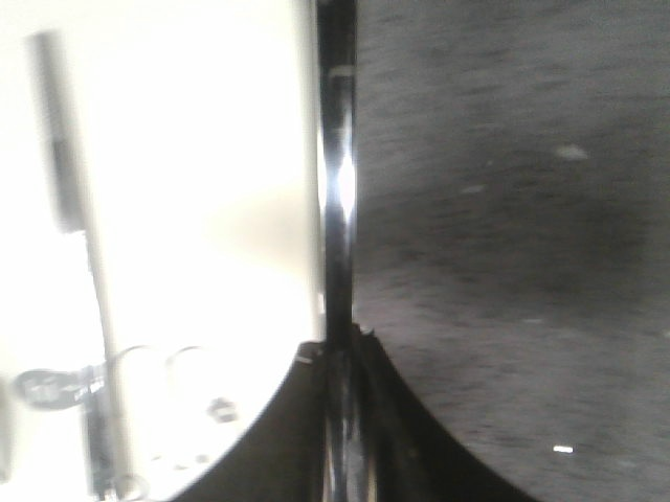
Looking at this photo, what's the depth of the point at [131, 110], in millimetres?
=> About 196mm
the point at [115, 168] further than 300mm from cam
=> No
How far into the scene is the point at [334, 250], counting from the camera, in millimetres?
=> About 106mm
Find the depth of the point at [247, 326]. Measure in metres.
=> About 0.205m
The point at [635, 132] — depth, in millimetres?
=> About 189mm
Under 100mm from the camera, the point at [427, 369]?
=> No
